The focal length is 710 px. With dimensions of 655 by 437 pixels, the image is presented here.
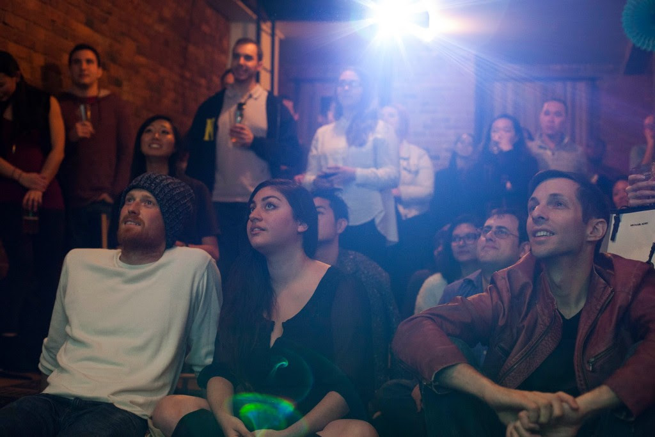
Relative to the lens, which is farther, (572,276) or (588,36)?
(588,36)

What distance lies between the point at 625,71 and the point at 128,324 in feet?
27.1

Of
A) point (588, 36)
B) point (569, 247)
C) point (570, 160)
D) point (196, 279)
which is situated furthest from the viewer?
point (588, 36)

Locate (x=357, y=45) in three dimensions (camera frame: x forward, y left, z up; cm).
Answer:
(955, -41, 233)

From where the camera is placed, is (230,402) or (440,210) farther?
(440,210)

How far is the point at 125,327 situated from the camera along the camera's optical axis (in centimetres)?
273

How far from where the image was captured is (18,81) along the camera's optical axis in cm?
430

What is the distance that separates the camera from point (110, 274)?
285 centimetres

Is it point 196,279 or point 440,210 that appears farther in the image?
point 440,210

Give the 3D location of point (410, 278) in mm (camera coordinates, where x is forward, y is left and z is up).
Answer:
(4457, -525, -378)

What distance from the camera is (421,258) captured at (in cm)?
477

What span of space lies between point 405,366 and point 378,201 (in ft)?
6.50

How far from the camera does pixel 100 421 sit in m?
2.42

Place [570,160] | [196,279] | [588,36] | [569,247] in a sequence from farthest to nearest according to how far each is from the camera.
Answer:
[588,36]
[570,160]
[196,279]
[569,247]

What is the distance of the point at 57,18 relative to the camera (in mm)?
5121

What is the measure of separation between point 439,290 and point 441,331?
1649 mm

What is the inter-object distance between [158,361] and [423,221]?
271 centimetres

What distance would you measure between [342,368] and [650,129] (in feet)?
10.5

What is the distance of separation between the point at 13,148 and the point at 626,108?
25.6 feet

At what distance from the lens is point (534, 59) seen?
9.40m

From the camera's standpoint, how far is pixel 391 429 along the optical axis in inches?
116

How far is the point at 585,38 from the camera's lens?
8977mm

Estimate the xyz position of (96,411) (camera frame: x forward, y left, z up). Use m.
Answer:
(2.48, 0.81, -0.68)
